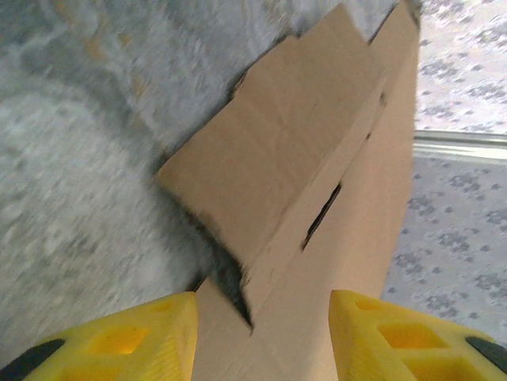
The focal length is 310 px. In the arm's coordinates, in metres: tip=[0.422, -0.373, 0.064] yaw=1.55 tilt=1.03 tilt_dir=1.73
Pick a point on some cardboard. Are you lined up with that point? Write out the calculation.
Cardboard: pixel (296, 176)
Where the gripper would land if lowered vertically: (165, 270)
Gap right in the picture ≈ 0.050 m
Gap up in the picture ≈ 0.028 m
Picture right, in the arm's axes = (cos(yaw), sin(yaw)) = (cos(1.55), sin(1.55)) = (0.021, 1.000)
Picture up, in the arm's axes = (-sin(yaw), cos(yaw)) = (-1.000, 0.021)
Move = gap right · picture right + gap up · picture up = 0.050 · (0.021, 1.000) + 0.028 · (-1.000, 0.021) = (-0.027, 0.051) m
New position = tip + move = (0.422, -0.373) + (-0.027, 0.051) = (0.395, -0.322) m
Distance to move = √((-0.027)² + 0.051²) = 0.058 m
Lined up (within 0.02 m)? 0.058 ≥ 0.02, so no
